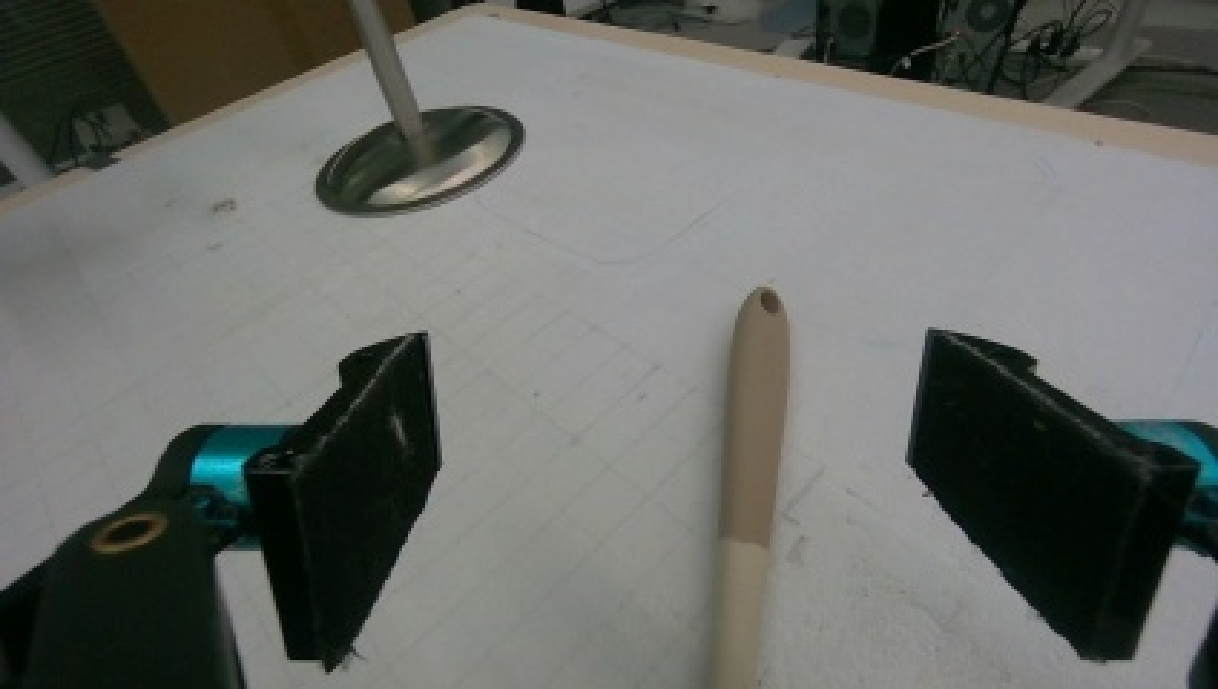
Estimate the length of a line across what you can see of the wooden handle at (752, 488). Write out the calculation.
Real size ≈ 1.7 cm
Edges: (723, 486), (775, 490)
Apparent size = √((775 - 723)² + (490 - 486)²) = 52 px
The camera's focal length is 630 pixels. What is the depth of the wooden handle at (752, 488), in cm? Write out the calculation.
Distance from the camera = focal length × real size / apparent size = 630 × 1.7 / 52 = 20.6 cm
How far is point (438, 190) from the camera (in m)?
0.39
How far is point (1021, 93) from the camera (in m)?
1.57
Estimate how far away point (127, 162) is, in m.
0.52
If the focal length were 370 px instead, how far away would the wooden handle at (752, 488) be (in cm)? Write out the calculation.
Distance from the camera = focal length × real size / apparent size = 370 × 1.7 / 52 = 12.1 cm
